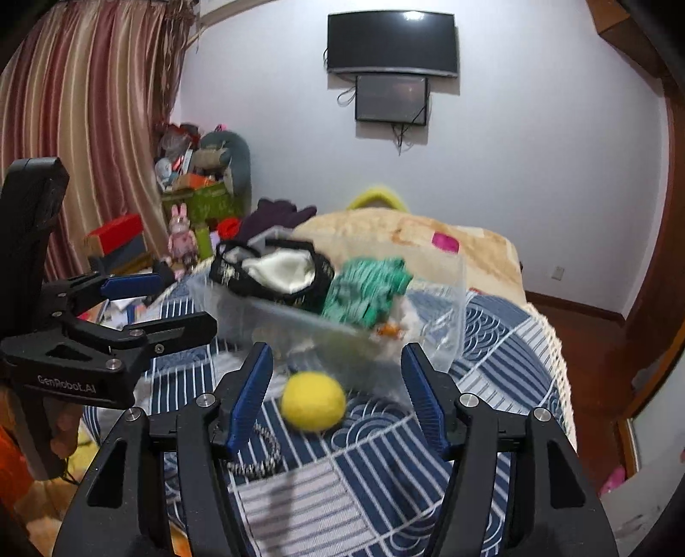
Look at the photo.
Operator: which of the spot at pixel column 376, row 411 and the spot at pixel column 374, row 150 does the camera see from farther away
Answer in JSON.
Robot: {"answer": "spot at pixel column 374, row 150"}
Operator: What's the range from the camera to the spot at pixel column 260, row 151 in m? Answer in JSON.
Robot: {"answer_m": 1.60}
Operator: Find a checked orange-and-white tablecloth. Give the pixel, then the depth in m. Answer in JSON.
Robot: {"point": null, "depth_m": null}
